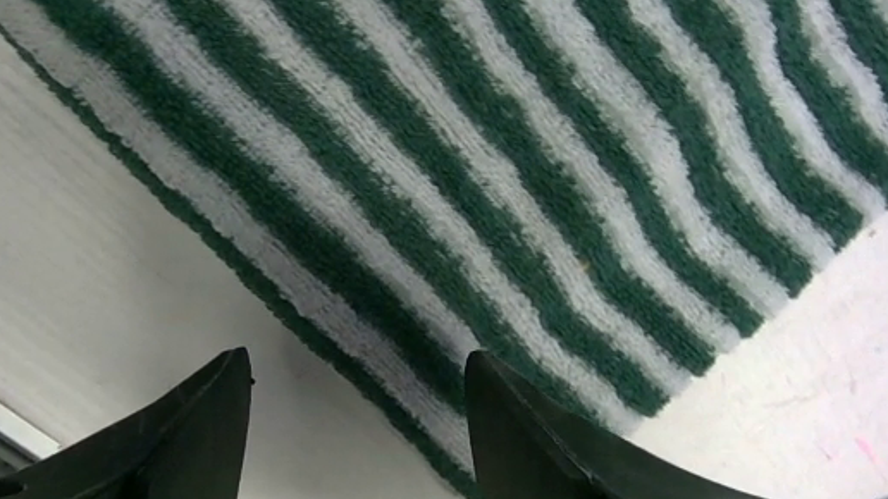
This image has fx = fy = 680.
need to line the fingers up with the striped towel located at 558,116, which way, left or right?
Looks like right.
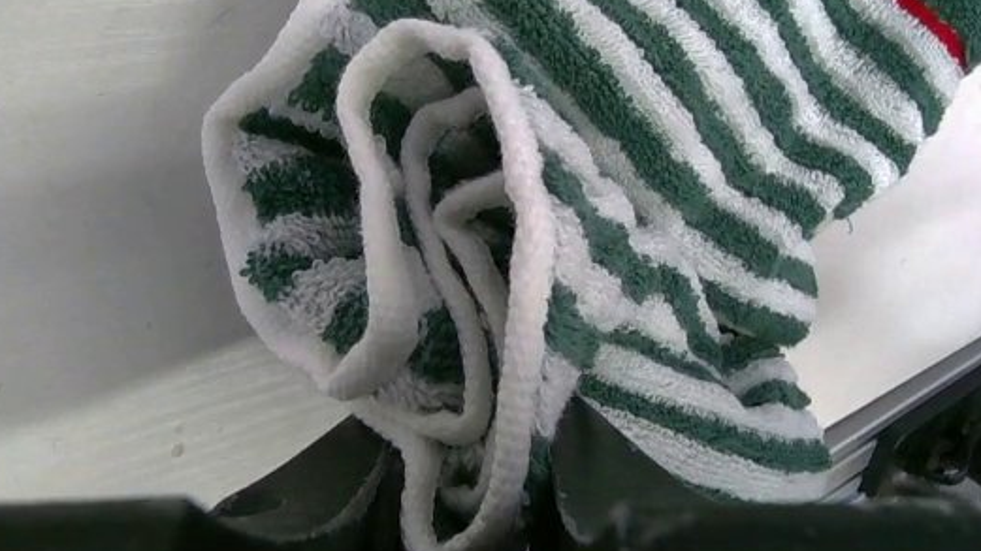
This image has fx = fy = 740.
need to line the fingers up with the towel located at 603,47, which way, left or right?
Looks like right.
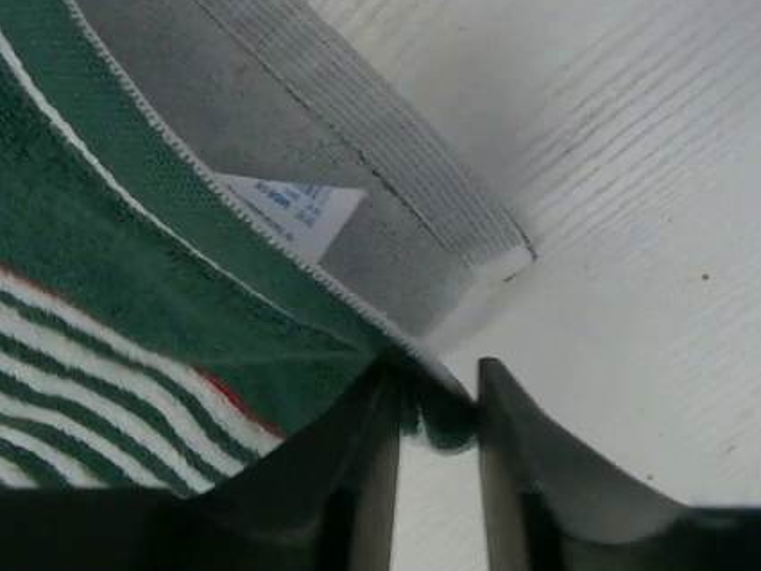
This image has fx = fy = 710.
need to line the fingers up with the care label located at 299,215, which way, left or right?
Looks like left.
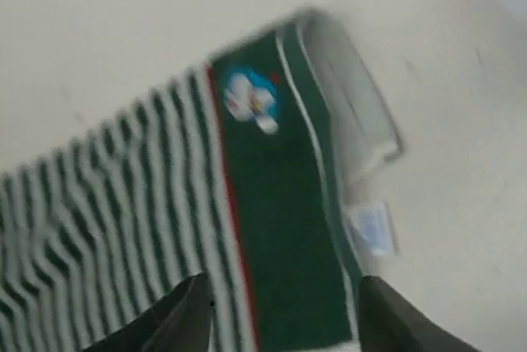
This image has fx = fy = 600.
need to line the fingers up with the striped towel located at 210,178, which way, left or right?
Looks like left.
